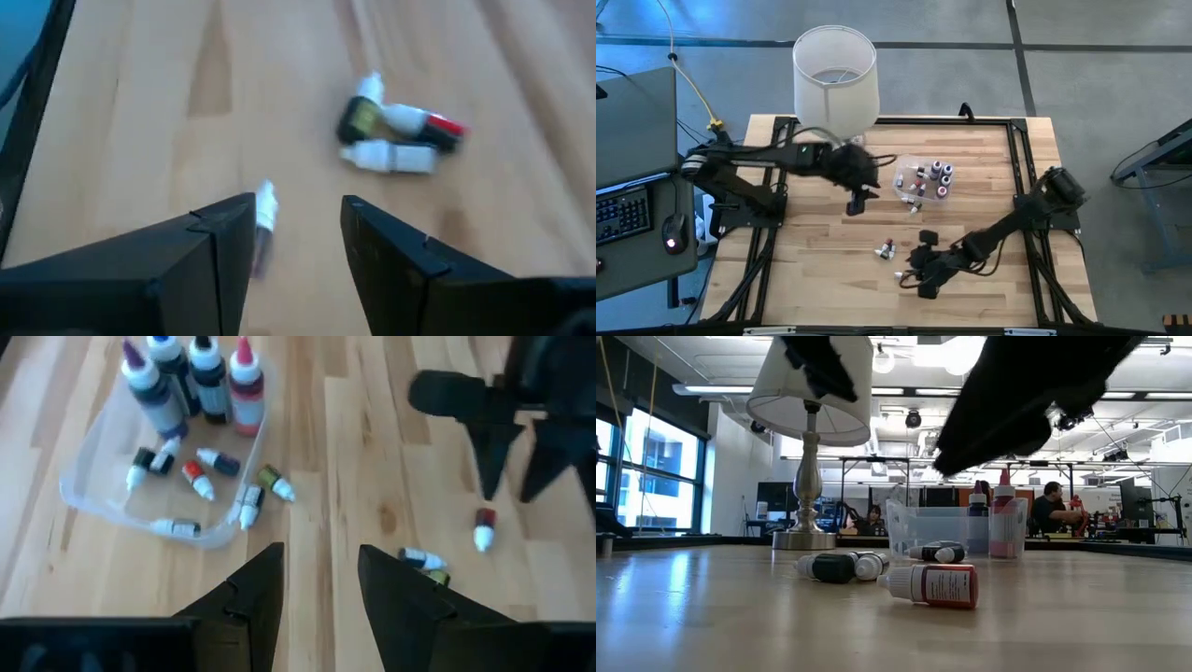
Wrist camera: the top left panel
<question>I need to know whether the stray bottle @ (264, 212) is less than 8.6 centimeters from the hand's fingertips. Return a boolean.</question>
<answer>true</answer>
